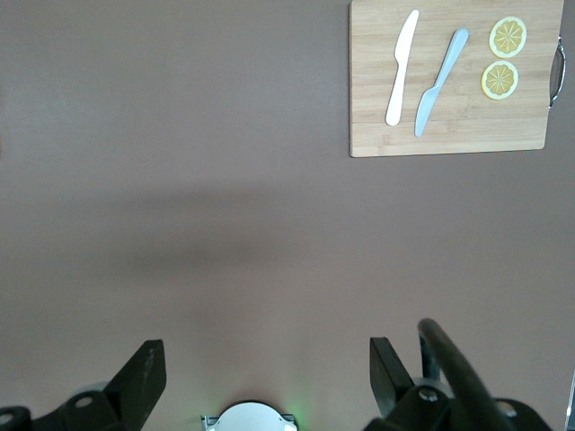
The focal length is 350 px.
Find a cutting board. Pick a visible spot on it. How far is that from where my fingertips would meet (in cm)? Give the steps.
Where the fingertips would meet: at (266, 343), depth ≈ 16.4 cm
Cutting board: at (448, 81), depth ≈ 55.0 cm
Ahead = object depth - fingertip depth = 55.0 - 16.4 = 38.6 cm
Right of the fingertips ≈ 26.5 cm
Down from the fingertips ≈ -27.6 cm
Total distance = √(ahead² + right² + down²) = √(38.6² + 26.5² + (-27.6)²) = 54.4 cm
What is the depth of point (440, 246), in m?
0.63
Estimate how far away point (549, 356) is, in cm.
68.2
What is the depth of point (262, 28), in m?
0.54
